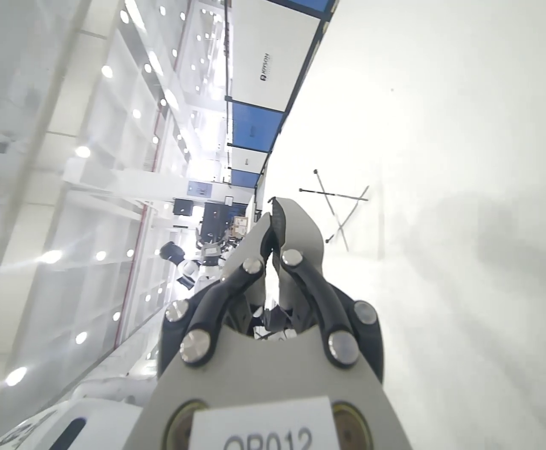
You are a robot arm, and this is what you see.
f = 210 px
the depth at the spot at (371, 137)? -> Roughly 0.207 m.
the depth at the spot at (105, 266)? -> Roughly 5.927 m.
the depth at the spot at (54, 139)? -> Roughly 4.720 m.
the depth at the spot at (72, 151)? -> Roughly 4.794 m.
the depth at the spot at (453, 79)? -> Roughly 0.129 m.
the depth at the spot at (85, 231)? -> Roughly 5.354 m.
